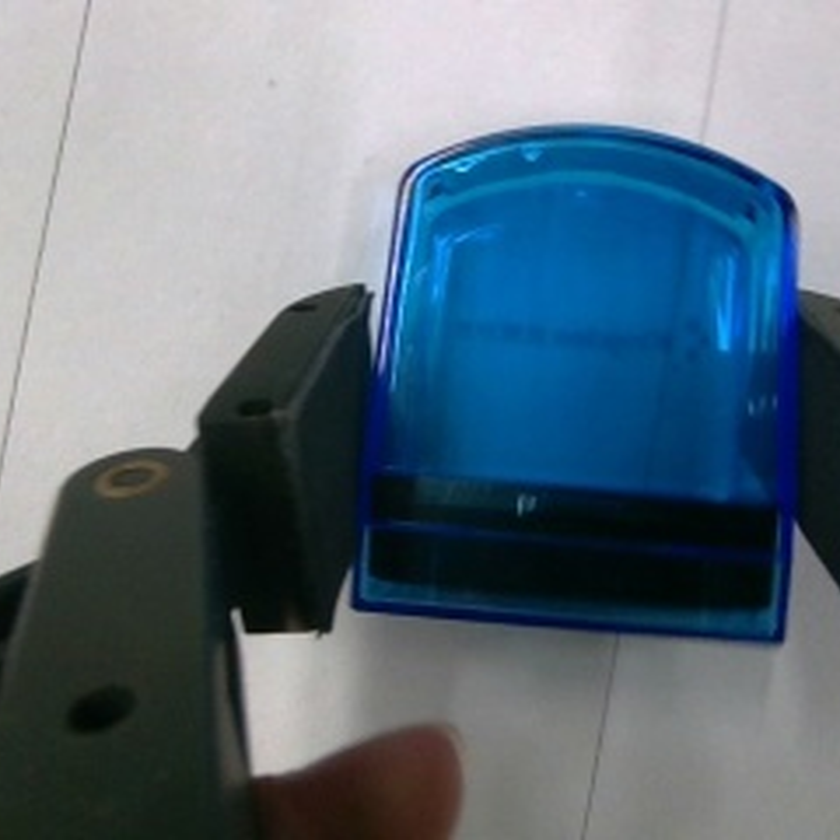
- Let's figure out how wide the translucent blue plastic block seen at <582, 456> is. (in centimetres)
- I'd estimate 4.8 cm.
